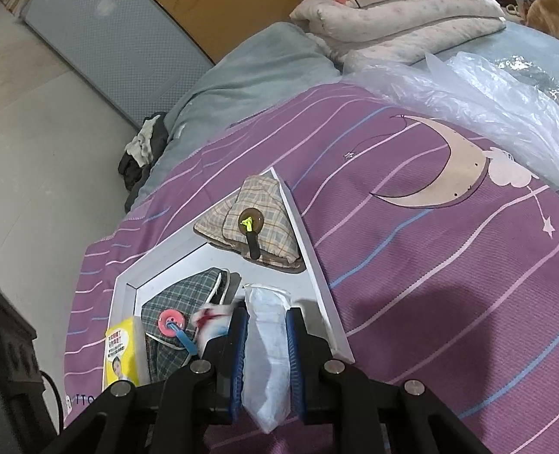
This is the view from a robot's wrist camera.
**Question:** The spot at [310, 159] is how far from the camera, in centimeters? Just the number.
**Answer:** 27.5

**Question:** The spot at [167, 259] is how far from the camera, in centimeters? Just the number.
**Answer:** 31.7

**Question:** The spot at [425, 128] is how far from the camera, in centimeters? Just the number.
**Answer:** 21.0

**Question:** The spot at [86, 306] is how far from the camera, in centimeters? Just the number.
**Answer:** 35.4

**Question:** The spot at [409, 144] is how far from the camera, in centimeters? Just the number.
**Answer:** 20.7

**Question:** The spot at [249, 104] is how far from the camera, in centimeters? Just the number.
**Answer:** 56.9

